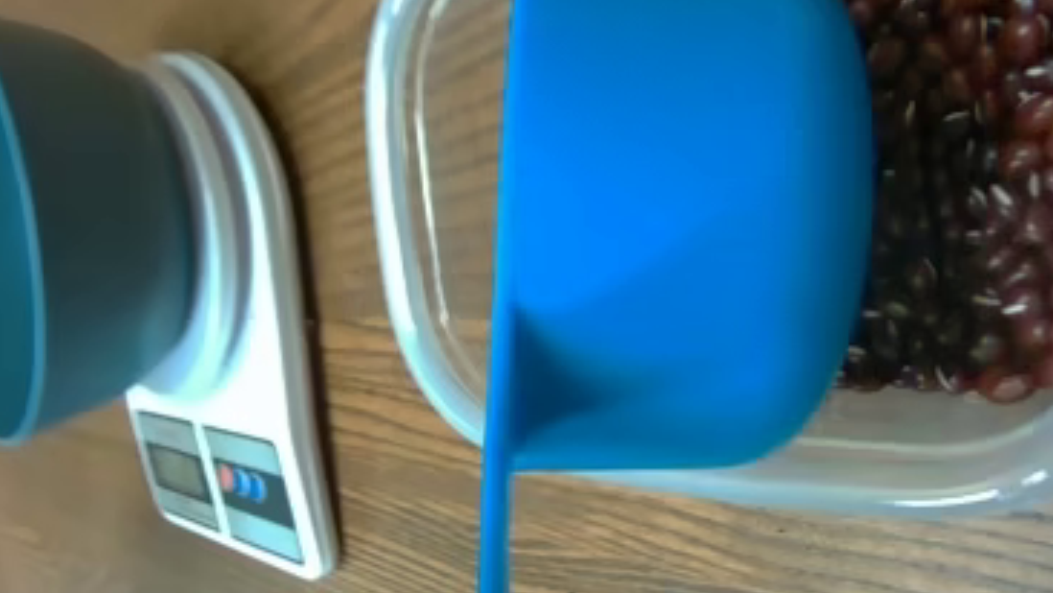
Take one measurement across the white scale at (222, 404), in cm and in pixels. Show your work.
Actual size ~ 21.6 cm
Opposite edges: (177, 56), (242, 550)
Size in pixels = sqrt((242 - 177)**2 + (550 - 56)**2) = 498 px
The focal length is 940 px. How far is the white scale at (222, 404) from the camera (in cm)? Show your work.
Depth = focal length * actual size / size in pixels = 940 * 21.6 / 498 = 40.8 cm
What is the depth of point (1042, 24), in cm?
14.1
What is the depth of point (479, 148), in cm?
21.9
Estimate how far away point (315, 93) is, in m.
0.356
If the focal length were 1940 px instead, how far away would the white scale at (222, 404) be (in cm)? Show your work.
Depth = focal length * actual size / size in pixels = 1940 * 21.6 / 498 = 84.1 cm
